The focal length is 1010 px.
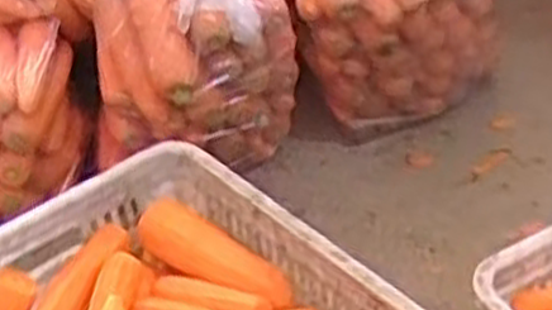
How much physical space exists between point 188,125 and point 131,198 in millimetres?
297

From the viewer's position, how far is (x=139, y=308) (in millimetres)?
938

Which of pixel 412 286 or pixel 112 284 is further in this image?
pixel 412 286

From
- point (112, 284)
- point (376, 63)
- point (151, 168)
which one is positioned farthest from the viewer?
point (376, 63)

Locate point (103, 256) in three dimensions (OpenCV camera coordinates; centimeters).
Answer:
(-16.6, 9.7, 97.9)

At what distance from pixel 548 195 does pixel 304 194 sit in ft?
1.14

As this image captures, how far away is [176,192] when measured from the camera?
3.620 feet

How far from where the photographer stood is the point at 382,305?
2.801 ft

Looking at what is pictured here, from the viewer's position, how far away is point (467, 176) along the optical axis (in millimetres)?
1452

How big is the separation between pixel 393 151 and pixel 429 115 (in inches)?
5.07

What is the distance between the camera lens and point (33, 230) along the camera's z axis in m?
0.99

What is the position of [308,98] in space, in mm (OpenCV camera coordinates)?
(48, -86, 1515)

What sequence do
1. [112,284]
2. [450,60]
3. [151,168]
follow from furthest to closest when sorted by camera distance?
[450,60] → [151,168] → [112,284]

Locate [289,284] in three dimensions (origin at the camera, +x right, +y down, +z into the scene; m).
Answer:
(0.013, 0.123, 0.973)

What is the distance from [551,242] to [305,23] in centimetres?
61.3

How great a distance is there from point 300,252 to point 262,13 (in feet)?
1.56

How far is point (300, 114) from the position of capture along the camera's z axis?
1568 mm

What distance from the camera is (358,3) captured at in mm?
1379

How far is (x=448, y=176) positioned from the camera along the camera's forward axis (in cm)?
145.4

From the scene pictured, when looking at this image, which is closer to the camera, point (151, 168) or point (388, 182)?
point (151, 168)

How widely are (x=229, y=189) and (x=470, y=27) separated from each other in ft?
2.03

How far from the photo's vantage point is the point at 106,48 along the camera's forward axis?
136.9cm
